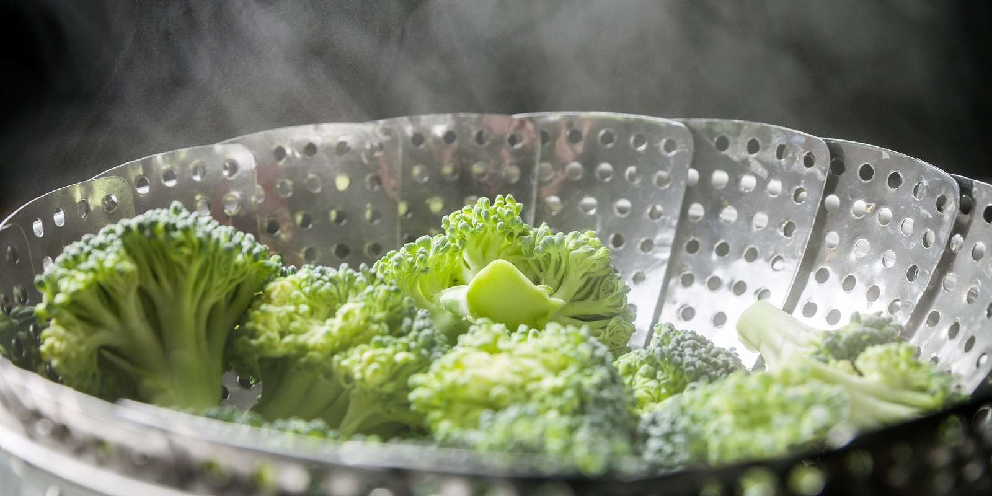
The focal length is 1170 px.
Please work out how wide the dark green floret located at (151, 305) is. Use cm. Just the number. 5.3
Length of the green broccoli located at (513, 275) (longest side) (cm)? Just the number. 6.1
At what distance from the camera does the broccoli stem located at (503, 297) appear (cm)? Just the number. 27.9
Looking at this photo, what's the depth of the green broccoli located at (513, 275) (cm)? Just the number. 28.1
